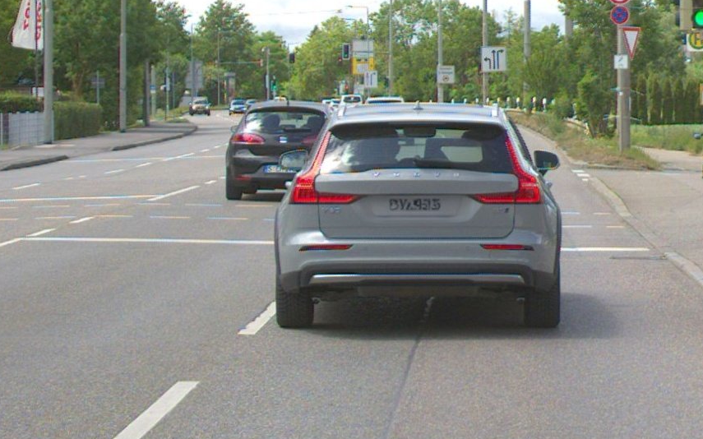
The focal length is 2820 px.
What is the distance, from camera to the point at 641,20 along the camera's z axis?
2416 inches

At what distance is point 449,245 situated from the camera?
1701 cm

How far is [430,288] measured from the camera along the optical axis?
16.9m

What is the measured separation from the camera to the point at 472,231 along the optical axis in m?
17.1

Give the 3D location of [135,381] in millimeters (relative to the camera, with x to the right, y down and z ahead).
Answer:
(-1199, 895, 15807)

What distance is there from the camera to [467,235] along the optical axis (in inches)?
666

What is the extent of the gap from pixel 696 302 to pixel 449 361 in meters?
5.64

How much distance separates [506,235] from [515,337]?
2.03 metres

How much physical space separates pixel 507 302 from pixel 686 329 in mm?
2967

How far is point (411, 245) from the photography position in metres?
17.0

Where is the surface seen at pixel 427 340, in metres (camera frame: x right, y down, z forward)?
(0.51, 0.79, 18.58)

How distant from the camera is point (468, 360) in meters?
17.1

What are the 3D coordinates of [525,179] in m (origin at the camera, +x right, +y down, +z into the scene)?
(1.06, -0.24, 17.07)

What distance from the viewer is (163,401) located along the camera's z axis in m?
14.9

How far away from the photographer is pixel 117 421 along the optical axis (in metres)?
13.9
